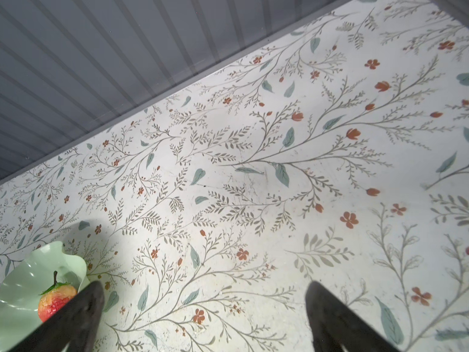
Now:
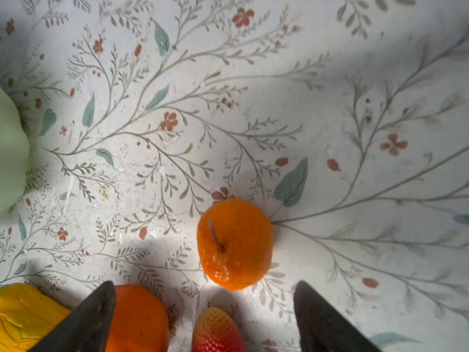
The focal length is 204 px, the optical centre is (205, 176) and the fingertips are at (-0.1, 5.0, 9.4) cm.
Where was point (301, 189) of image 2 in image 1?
out of view
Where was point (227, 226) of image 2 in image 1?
out of view
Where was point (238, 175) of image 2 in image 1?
out of view
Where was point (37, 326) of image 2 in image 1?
out of view
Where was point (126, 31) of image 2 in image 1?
[173, 248]
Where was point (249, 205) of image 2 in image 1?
out of view
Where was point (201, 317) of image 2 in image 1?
out of view
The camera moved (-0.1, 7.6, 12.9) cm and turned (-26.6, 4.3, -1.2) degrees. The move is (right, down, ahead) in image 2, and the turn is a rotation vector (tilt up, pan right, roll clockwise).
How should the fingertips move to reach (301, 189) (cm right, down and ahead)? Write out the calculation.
Same point in image 1: out of view, so can't triangulate
Depth ≈ 13.8 cm
Right of the camera = (x − centre x) × depth ÷ focal length = (301 − 205) × 13.8 ÷ 204 = 6.5 cm
Down from the camera = (y − centre y) × depth ÷ focal length = (189 − 176) × 13.8 ÷ 204 = 0.9 cm
From the fingertips = (right, down, depth) − fingertips = (6.5, 0.9, 13.8) − (-0.1, 5.0, 9.4) = (6.6, -4.1, 4.4) cm
If I closed now, would that point be between the fingertips? no
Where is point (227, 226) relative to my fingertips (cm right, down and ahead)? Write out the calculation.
Same point in image 1: out of view, so can't triangulate
Depth ≈ 11.9 cm
Right of the camera ≈ 1.3 cm
Down from the camera ≈ 2.7 cm
From the fingertips = (right, down, depth) − fingertips = (1.3, 2.7, 11.9) − (-0.1, 5.0, 9.4) = (1.4, -2.3, 2.5) cm
If I closed now, would that point be between the fingertips? no
